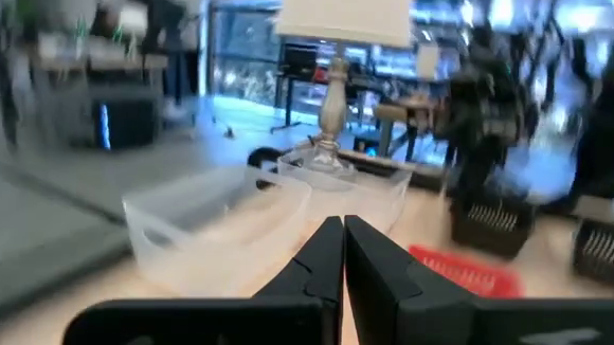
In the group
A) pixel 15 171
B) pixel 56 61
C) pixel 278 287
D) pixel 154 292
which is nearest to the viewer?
pixel 278 287

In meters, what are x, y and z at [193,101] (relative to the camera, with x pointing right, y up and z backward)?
(-1.563, 0.981, -4.715)

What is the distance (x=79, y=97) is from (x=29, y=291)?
350.1 centimetres

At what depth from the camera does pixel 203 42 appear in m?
4.612

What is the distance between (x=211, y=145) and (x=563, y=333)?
4.024 meters

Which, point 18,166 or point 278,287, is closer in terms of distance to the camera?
point 278,287

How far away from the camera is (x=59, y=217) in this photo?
211.4 cm

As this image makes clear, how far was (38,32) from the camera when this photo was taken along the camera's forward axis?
3066mm

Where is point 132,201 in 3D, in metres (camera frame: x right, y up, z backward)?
(-0.187, -0.031, -0.368)

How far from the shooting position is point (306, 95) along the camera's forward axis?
4.630 m

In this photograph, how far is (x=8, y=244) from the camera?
179.5cm

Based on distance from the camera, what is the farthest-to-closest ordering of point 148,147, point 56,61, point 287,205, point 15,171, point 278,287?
point 148,147
point 56,61
point 15,171
point 287,205
point 278,287

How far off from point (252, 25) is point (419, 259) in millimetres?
4795

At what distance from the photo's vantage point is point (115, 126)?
3.244m

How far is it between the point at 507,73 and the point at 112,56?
3.820m

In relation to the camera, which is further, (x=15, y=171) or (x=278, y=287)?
(x=15, y=171)

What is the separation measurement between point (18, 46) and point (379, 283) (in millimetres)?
4081

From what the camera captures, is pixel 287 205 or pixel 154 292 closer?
pixel 154 292

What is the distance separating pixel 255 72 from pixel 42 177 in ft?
9.523

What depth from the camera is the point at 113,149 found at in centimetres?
329.2

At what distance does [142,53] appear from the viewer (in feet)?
12.203

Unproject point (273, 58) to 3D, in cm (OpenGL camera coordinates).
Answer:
(-45.9, 156.8, -472.3)

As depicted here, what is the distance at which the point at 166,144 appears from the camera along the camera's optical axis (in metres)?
3.777
